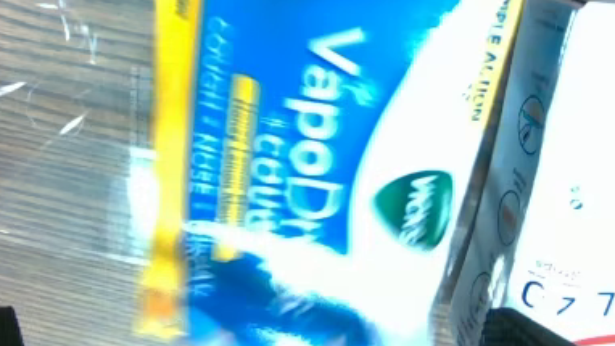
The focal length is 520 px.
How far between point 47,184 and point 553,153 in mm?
154

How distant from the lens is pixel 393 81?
12.0cm

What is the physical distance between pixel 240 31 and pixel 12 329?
3.03 inches

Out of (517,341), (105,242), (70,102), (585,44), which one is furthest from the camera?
(105,242)

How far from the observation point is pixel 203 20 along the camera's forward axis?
0.116 metres

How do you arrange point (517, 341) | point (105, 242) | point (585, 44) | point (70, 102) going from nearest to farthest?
point (517, 341) < point (585, 44) < point (70, 102) < point (105, 242)

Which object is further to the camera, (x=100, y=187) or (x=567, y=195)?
(x=100, y=187)

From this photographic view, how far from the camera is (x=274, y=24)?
0.382 ft

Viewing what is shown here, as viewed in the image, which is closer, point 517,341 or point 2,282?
point 517,341

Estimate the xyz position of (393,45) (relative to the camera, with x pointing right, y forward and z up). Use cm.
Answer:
(1.9, 11.7, 2.8)

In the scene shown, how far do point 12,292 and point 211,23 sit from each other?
5.67 inches

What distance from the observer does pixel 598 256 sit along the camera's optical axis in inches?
5.05

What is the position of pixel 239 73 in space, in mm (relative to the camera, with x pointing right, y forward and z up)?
(-16, 121, 23)

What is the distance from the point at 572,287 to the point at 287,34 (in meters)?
0.089

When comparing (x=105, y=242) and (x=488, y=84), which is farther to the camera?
(x=105, y=242)

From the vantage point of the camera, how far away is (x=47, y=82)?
0.160 meters

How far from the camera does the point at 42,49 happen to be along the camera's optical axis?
0.510ft

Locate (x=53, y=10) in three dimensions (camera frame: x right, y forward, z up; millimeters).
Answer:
(-78, 151, 50)

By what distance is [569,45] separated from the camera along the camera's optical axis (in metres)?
0.110

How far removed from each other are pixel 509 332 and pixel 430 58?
0.192 feet

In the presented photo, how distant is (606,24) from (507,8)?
18mm

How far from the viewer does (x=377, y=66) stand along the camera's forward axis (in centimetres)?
11.9

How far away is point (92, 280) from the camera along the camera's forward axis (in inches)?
7.45
